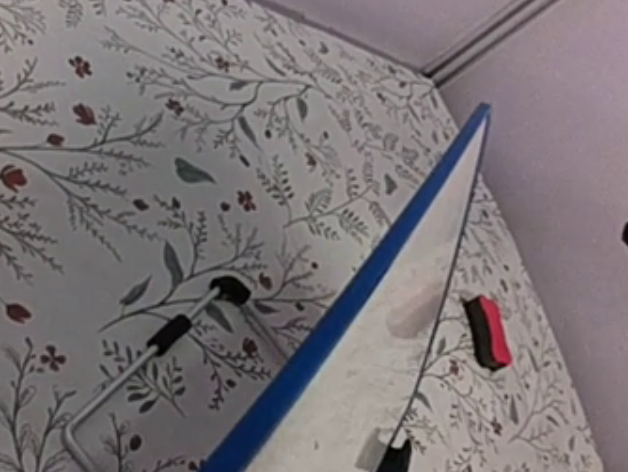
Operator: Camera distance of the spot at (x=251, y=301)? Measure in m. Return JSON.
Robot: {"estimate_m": 0.390}
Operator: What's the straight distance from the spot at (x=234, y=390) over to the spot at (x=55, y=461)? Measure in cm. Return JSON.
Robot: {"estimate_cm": 11.8}
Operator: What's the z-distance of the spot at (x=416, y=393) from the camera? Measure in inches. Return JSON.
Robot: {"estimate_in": 18.7}
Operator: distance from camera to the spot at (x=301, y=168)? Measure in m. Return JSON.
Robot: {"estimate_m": 0.506}
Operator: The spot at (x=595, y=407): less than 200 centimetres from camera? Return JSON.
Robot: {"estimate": true}
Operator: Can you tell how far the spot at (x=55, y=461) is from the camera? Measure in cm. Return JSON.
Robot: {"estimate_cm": 24.7}
